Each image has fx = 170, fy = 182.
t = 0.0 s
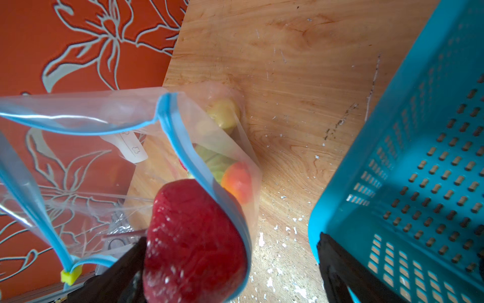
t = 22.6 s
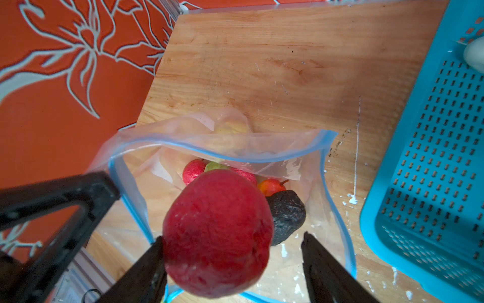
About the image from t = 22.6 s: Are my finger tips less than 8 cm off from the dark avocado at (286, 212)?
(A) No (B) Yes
(A)
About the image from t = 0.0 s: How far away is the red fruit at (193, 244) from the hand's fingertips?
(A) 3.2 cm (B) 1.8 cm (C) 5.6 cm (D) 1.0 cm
(A)
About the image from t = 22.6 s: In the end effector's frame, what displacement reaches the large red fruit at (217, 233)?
left: 0.8 cm, up: 1.7 cm, back: 0.7 cm
